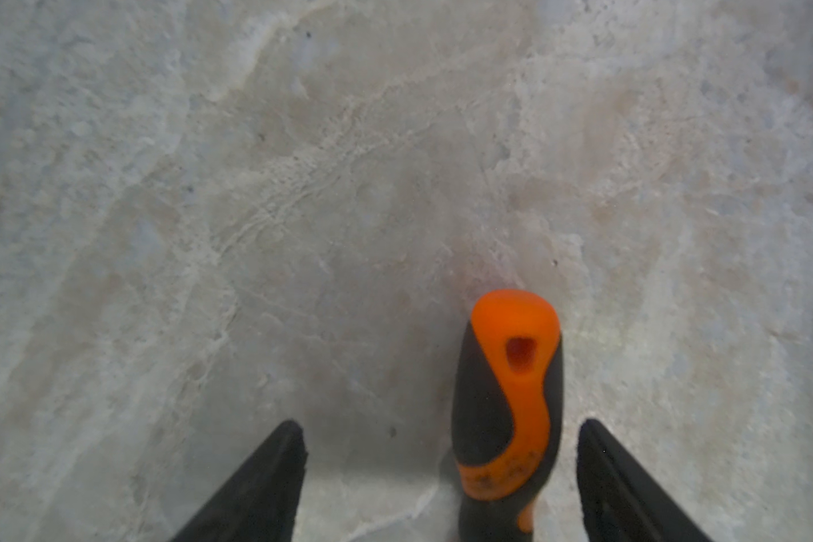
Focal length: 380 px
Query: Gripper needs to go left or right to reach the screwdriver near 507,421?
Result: Right
